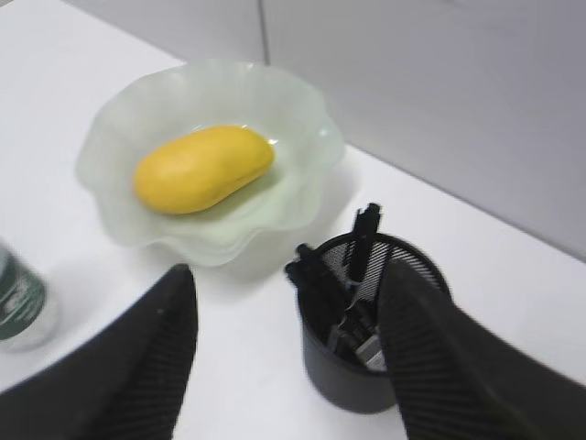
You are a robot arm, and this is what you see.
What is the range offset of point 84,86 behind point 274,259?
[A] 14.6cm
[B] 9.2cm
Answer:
[A]
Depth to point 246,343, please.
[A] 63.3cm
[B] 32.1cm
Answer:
[B]
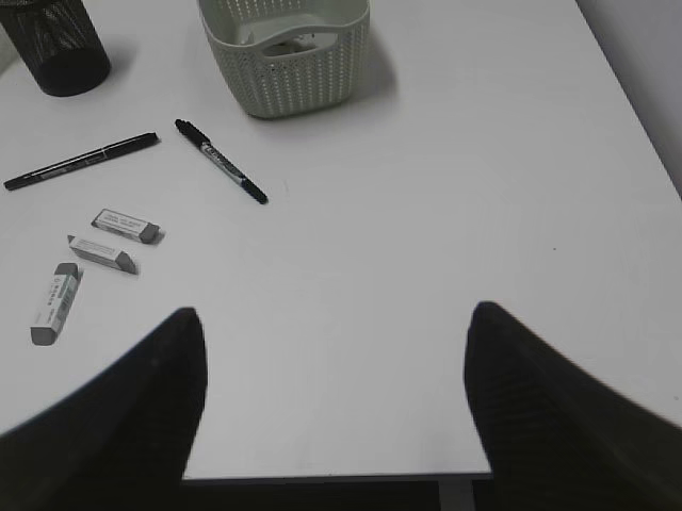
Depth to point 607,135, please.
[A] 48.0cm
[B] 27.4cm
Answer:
[A]
